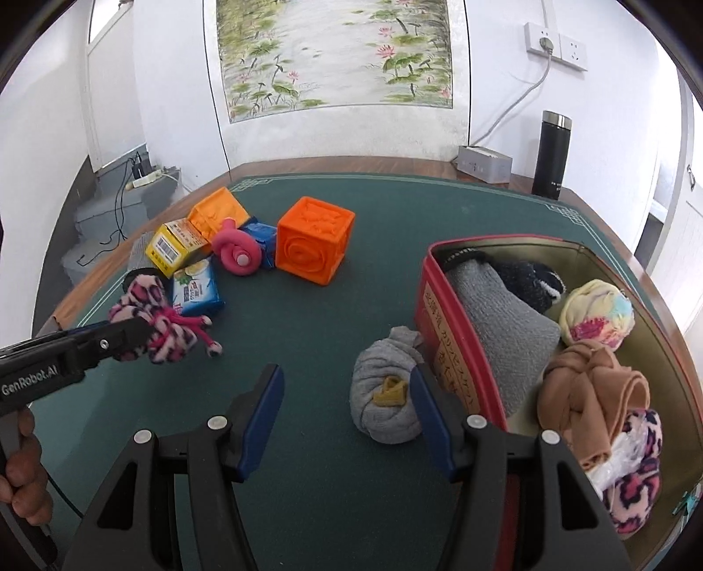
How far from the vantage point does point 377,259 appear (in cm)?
27.0

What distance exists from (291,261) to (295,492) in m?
0.18

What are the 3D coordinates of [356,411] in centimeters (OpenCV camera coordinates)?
(0.6, 6.0, 13.6)

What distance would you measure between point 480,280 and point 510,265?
39mm

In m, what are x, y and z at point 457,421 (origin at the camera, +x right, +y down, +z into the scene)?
(0.035, 0.039, 0.074)

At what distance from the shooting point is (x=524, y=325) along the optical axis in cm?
12.5

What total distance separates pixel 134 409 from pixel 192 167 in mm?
967

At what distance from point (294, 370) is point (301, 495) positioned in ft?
0.28

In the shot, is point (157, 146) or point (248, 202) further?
point (157, 146)

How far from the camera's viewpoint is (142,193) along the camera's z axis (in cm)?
70.6

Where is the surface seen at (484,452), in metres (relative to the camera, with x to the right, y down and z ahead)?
(0.038, 0.042, 0.059)

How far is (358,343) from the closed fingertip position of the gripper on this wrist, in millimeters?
66

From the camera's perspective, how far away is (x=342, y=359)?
0.602 feet

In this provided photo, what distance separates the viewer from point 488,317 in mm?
134

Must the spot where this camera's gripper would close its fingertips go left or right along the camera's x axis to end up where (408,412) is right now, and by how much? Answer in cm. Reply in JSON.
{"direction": "right", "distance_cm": 2.9}

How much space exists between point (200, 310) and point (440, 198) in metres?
0.37

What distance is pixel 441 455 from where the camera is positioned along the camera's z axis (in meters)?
0.07

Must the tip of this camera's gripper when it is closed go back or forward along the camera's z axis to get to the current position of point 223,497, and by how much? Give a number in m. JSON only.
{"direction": "back", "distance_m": 0.085}

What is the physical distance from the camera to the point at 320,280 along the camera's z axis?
0.24m

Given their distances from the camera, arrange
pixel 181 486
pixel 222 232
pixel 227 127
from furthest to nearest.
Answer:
pixel 227 127 → pixel 222 232 → pixel 181 486

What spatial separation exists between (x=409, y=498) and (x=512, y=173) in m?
0.73

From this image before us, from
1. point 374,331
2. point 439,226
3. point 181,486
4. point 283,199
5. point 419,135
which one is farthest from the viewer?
point 419,135

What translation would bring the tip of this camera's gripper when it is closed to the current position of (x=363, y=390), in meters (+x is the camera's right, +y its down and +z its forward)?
(0.008, 0.012, 0.009)

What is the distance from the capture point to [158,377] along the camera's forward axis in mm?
175

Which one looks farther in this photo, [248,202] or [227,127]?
[227,127]

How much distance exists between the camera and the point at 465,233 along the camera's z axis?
30.2cm
